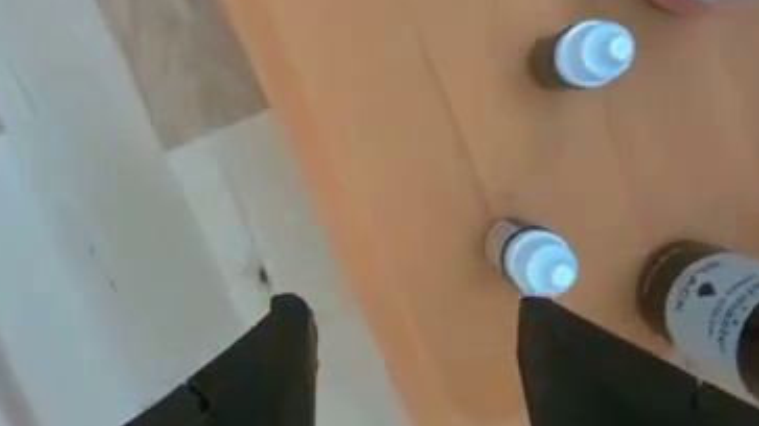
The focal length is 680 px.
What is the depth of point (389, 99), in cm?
21.6
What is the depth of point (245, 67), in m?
0.21
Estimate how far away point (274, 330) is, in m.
0.09
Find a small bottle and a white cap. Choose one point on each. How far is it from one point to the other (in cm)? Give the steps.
Small bottle: pixel (530, 253), depth: about 18.6 cm
White cap: pixel (594, 44), depth: about 17.8 cm
Gap in the image plane: about 5.8 cm
Depth gap = 18.6 - 17.8 = 0.8 cm
Straight-line distance = sqrt(gap in the image plane^2 + depth gap^2) = sqrt(5.8^2 + 0.8^2) = 5.9 cm
